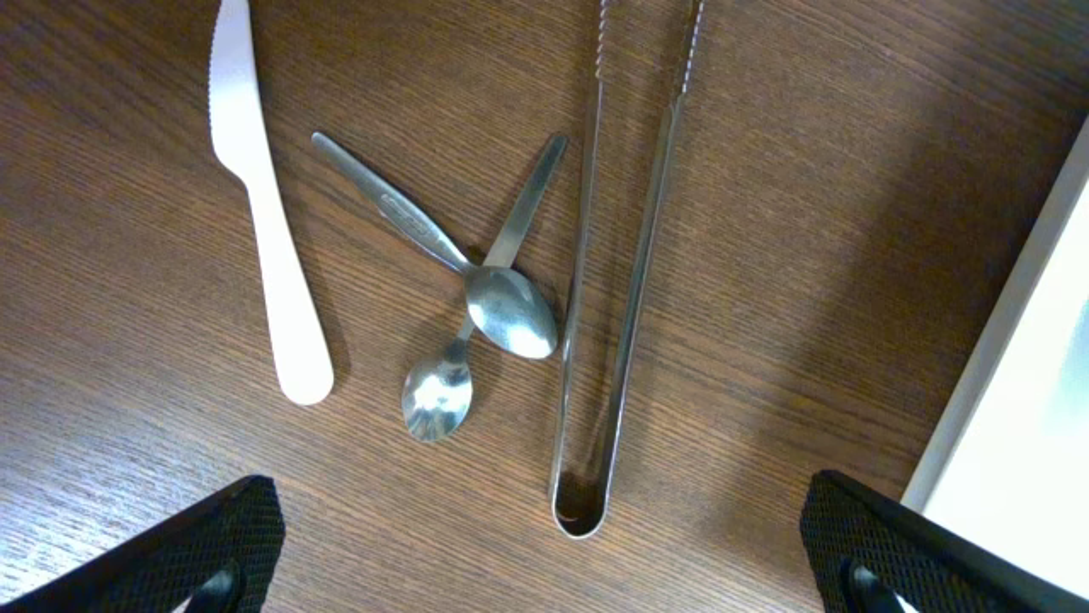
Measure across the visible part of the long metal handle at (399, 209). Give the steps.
Physical size ≈ 8.5 cm
Endpoints: (316, 133), (467, 271)
Size in the image = √((467 - 316)² + (271 - 133)²) = 205 px
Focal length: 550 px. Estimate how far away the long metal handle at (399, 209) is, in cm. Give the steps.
Distance from the camera = focal length × physical size / size in the image = 550 × 8.5 / 205 = 22.8 cm
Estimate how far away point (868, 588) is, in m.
0.082
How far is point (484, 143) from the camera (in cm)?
23.3
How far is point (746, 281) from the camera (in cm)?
23.5
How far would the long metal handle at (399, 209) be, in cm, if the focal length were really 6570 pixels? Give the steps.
Distance from the camera = focal length × physical size / size in the image = 6570 × 8.5 / 205 = 272.4 cm
